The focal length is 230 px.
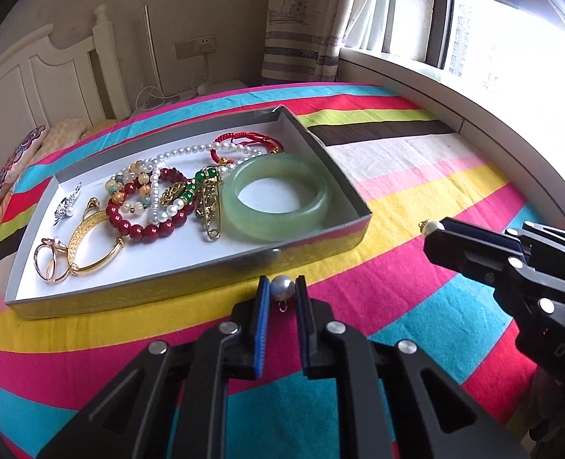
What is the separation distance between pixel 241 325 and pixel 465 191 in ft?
0.84

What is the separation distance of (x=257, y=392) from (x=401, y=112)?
1.383 ft

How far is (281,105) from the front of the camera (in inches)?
8.78

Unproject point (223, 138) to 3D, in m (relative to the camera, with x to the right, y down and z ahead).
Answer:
(-0.056, -0.086, 0.202)

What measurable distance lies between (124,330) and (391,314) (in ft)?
0.54

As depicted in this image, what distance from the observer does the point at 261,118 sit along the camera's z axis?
22.7 cm

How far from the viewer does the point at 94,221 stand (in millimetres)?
155

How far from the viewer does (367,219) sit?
12.4cm

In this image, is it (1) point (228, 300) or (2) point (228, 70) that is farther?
(2) point (228, 70)

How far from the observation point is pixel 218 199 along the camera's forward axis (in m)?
0.17

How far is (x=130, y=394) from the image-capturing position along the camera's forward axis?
4.7 centimetres

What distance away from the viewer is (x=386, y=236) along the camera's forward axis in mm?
156

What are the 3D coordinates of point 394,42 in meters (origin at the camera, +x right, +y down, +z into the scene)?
(0.371, -0.616, 0.510)

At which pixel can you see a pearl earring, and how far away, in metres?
(281, 286), 0.122 metres

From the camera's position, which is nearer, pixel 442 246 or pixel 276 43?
pixel 442 246

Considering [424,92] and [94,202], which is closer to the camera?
[94,202]

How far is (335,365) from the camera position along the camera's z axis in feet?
0.22

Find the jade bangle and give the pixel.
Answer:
[276, 197]

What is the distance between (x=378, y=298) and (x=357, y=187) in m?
0.10

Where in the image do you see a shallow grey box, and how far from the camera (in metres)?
(193, 280), 0.115 metres
